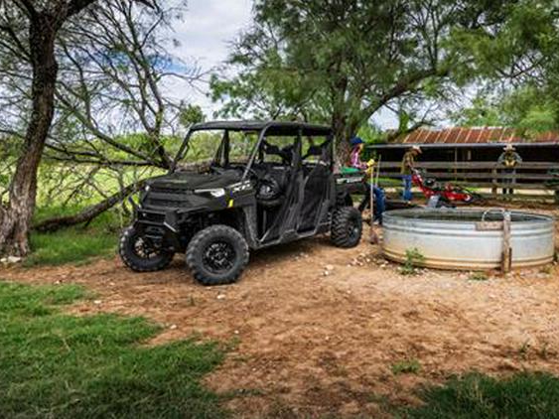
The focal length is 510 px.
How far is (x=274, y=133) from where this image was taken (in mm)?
6652

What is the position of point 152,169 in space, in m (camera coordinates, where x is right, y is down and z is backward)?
(-2.53, -0.80, -10.34)

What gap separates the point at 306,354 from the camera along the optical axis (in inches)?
136

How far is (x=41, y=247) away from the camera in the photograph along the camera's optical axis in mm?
7646

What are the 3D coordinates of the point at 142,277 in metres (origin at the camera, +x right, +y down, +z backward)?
(-1.56, 0.77, -5.91)

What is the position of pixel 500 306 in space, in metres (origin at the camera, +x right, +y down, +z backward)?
(1.96, 0.86, -4.47)

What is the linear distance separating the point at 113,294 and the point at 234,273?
1.23m

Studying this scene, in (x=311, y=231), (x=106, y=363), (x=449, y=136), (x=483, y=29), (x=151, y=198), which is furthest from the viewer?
(x=449, y=136)

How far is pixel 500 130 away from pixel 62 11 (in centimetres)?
1652

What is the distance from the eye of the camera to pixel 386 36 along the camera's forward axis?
1204 cm

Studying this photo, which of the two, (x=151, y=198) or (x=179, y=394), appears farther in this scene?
(x=151, y=198)

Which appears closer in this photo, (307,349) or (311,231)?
(307,349)

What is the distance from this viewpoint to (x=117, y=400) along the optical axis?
2.70 m

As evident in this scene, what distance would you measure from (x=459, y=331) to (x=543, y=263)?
266 cm

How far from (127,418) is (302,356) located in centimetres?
127

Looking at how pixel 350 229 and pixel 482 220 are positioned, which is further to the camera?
pixel 350 229

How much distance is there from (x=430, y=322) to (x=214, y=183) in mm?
2813

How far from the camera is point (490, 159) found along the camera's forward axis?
20.0 metres

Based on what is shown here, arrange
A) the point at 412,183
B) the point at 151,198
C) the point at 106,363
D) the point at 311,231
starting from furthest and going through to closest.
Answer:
the point at 412,183 > the point at 311,231 > the point at 151,198 > the point at 106,363

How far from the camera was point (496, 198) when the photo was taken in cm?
1478

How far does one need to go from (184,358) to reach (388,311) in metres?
1.90

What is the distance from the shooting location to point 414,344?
3.61 metres

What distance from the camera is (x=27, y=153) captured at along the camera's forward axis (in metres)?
7.26
